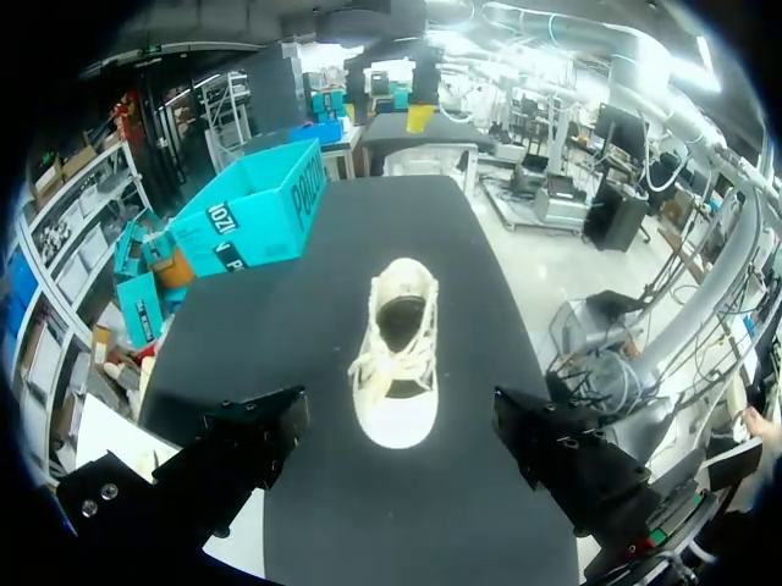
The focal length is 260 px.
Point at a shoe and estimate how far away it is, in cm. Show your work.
Position in the image: (392, 372)
Opposite edges: (359, 354), (435, 354)
Size in the image = 435 − 359 = 76 px
Physical size ≈ 7.9 cm
Depth = focal length × physical size / size in the image = 260 × 7.9 / 76 = 27.0 cm
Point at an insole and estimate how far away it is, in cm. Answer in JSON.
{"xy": [400, 316], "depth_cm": 31.5}
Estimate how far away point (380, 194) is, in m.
0.659
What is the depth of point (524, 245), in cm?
167.4
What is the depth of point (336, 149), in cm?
120.6
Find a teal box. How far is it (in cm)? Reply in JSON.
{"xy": [251, 219], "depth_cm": 39.8}
